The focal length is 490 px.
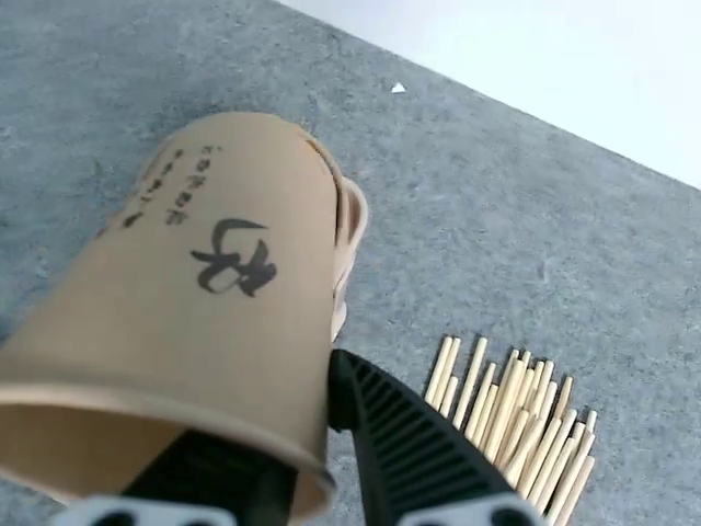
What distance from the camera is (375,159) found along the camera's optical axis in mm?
380

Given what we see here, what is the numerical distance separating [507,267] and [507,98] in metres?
0.15

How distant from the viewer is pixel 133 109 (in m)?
0.37

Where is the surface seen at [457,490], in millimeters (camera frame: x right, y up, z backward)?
(16, -38, -84)

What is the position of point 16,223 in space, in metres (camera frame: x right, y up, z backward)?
(-0.235, 0.027, -0.335)

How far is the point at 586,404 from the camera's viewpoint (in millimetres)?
339

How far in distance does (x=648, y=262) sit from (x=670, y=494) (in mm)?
163

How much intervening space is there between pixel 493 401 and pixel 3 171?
37.4cm

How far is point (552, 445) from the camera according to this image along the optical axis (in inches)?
12.91

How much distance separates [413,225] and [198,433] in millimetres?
288

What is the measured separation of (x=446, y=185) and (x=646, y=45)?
158 mm

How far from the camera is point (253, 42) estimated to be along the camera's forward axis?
0.40 meters

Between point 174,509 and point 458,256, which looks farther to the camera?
point 458,256

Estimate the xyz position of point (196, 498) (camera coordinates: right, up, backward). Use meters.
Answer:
(-0.027, -0.037, -0.079)

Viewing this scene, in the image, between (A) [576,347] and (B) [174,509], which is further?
(A) [576,347]

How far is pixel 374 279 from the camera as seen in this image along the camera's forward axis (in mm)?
350

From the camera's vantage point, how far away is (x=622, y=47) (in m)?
0.33

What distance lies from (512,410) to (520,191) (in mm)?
165

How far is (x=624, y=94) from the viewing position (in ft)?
1.20

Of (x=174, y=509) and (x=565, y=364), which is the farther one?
(x=565, y=364)

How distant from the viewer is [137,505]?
0.250ft
